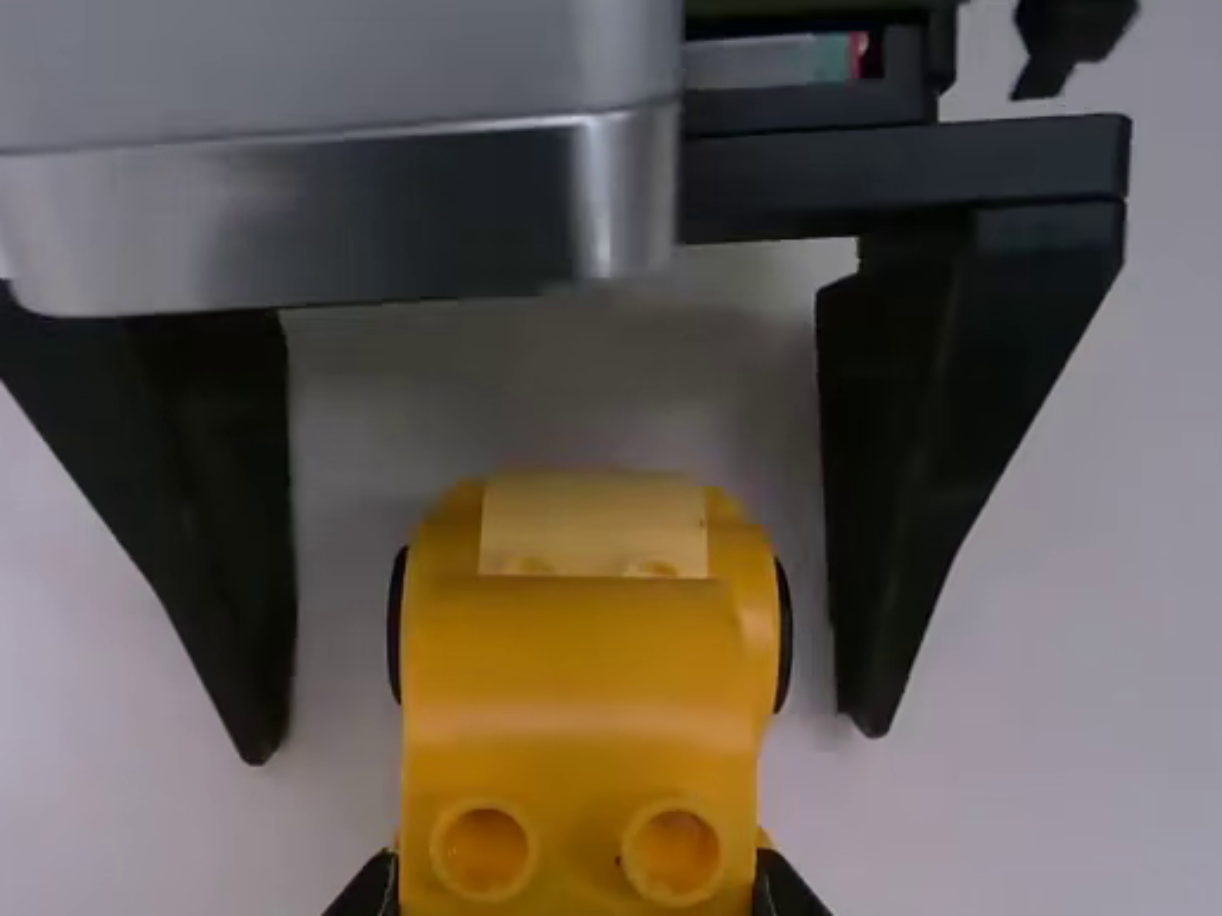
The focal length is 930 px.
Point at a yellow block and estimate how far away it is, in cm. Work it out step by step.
Pixel: (589, 705)
Opposite edges: (403, 803), (754, 805)
Size in the image = sqrt((754 - 403)**2 + (805 - 803)**2) = 351 px
Real size ~ 3.2 cm
Depth = focal length * real size / size in the image = 930 * 3.2 / 351 = 8.5 cm
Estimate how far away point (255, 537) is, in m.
0.15
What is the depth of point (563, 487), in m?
0.11
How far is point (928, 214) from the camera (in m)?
0.11
